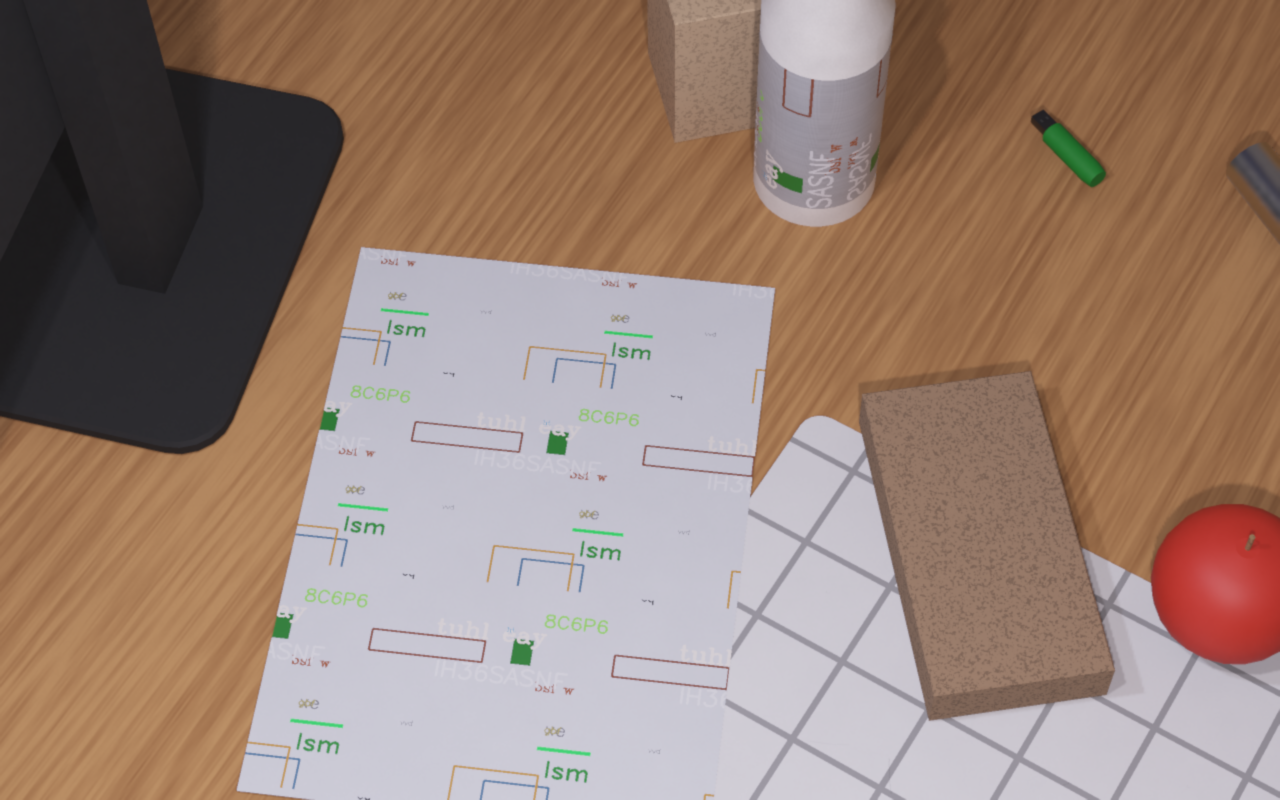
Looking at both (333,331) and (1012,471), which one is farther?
(333,331)

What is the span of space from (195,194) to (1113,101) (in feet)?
1.568

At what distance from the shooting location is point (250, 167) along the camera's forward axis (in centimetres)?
126.7

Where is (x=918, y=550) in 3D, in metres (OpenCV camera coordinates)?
(0.127, 0.068, 1.123)

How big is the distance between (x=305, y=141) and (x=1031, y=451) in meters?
0.408

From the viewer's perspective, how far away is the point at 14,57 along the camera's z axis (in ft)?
3.467

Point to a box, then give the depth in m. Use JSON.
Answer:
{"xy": [983, 547], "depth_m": 1.123}

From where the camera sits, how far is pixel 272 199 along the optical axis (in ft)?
4.120

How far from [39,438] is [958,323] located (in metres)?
0.452

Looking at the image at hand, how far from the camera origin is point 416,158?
128.1cm

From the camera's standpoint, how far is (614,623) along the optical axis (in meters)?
1.135

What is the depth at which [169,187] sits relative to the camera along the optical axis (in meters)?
1.200

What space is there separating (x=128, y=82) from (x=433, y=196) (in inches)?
7.83

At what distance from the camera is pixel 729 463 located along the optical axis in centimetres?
118.0

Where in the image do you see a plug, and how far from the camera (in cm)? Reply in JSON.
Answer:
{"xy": [1068, 149], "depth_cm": 126.5}

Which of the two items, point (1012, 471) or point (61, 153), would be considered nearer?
point (1012, 471)

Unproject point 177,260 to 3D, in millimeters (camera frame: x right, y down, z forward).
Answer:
(-231, -70, 1233)

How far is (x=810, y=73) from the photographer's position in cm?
115.5

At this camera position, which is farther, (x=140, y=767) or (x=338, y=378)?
(x=338, y=378)
